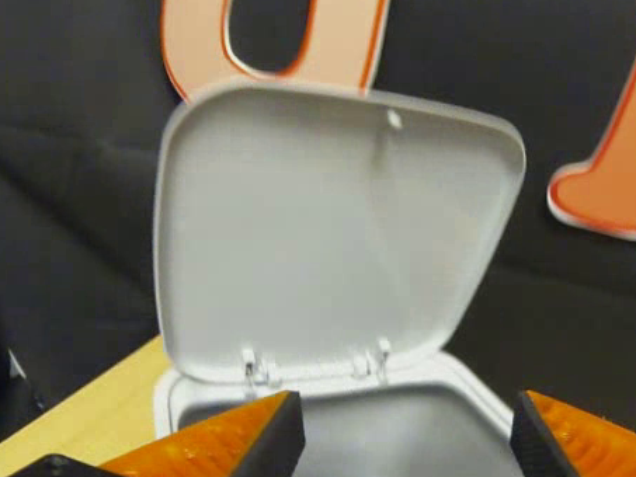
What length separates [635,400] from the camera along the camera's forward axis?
443 mm

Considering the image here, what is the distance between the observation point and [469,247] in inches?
11.54

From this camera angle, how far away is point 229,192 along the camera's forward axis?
0.709 ft

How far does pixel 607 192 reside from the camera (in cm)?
33.2

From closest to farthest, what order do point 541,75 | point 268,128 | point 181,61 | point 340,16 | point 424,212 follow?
1. point 268,128
2. point 424,212
3. point 541,75
4. point 340,16
5. point 181,61

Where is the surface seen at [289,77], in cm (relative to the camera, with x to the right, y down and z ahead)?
(-3.2, -17.2, 40.3)

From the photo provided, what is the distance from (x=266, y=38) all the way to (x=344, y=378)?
0.356 meters

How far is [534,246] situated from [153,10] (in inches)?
20.42

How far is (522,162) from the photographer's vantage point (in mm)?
255

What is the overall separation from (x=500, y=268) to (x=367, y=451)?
0.249 m

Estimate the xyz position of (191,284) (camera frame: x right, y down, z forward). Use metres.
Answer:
(-0.070, 0.029, 0.240)

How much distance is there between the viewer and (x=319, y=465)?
1.294 feet

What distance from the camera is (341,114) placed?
208 millimetres

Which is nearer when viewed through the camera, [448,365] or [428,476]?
[448,365]

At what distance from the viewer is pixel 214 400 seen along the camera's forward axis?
28.7 cm

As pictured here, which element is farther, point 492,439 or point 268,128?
point 492,439

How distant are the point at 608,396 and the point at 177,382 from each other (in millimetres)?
502
